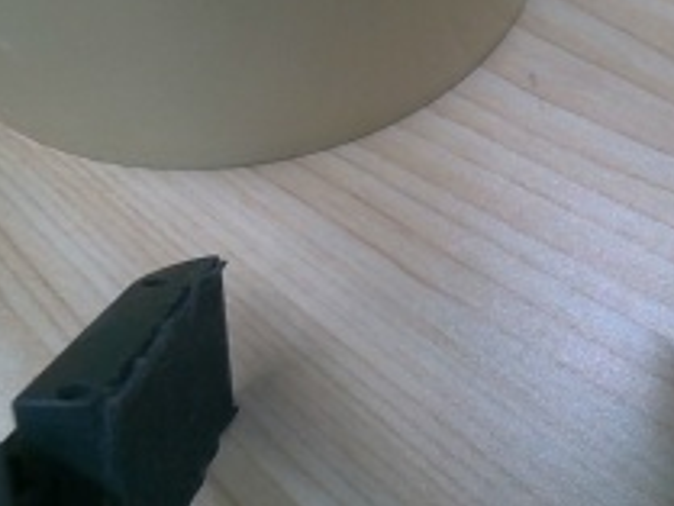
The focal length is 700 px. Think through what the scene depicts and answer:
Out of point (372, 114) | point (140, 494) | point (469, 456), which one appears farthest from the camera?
point (372, 114)

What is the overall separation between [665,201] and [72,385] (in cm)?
9.7

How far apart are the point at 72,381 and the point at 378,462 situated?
0.050 meters

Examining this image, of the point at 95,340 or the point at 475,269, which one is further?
the point at 475,269

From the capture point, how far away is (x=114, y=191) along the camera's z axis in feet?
0.417

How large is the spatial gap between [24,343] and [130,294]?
0.044 metres

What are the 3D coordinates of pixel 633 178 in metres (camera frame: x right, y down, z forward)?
(0.052, -0.013, 0.118)

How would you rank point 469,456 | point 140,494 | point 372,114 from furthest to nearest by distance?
point 372,114 → point 469,456 → point 140,494

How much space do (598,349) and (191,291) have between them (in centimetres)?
6.2

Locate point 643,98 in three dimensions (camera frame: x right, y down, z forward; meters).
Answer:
(0.058, -0.029, 0.126)

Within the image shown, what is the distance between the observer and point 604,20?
0.448ft

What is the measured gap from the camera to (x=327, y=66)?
109mm

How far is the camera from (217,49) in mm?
101

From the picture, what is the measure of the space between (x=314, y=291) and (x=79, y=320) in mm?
37

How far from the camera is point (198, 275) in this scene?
84 mm

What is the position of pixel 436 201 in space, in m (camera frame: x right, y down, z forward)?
(0.017, -0.009, 0.120)

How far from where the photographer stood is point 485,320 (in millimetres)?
108

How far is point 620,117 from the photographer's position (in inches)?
4.90

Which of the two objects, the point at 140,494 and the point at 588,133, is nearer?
the point at 140,494

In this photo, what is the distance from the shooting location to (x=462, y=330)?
10.8 centimetres

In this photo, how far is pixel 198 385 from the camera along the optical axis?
0.264 ft

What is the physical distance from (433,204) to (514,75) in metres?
0.033

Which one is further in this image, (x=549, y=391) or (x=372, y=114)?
(x=372, y=114)
